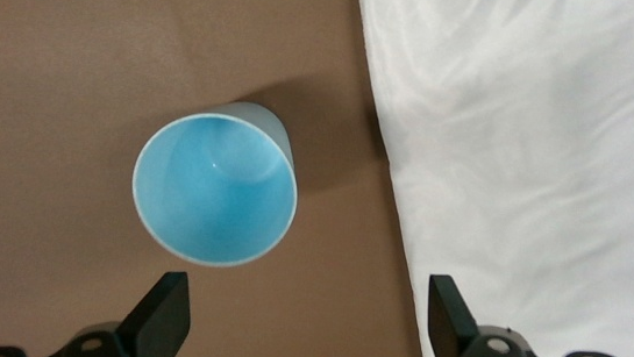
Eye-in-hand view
Which side edge, right or left, could the blue cup reach with the shorter sideways trip? left
If you had to point to where the cloth at (535,55) is, would you point right or left of centre? right
To move the blue cup closer to the middle of the picture, which way would it have to go, right or left? right
